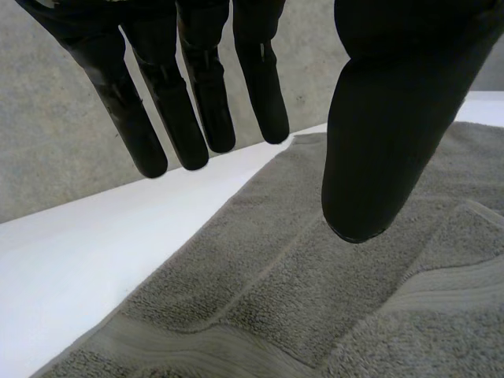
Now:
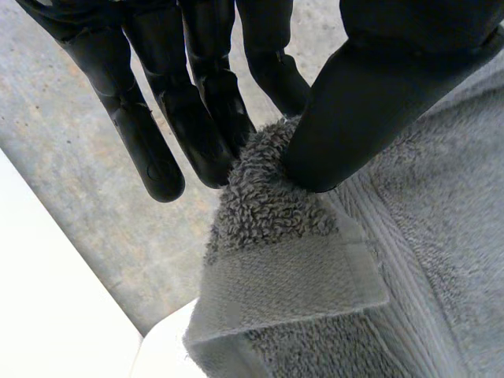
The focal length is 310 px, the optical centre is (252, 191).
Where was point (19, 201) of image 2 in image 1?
out of view
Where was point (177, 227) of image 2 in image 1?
[18, 113]
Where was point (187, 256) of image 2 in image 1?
[26, 157]
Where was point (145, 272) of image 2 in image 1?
out of view
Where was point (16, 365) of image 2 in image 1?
out of view
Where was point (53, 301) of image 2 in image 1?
out of view
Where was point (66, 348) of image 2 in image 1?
out of view
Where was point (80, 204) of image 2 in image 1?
out of view
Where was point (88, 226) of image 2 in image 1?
out of view
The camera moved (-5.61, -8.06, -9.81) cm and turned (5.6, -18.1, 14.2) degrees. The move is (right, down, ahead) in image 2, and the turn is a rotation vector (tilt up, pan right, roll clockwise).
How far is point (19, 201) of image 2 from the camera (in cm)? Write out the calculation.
Match in image 1: out of view, so can't triangulate
Estimated depth ≈ 61.9 cm
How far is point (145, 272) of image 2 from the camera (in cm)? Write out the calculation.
Match in image 1: out of view, so can't triangulate
Estimated depth ≈ 74.0 cm
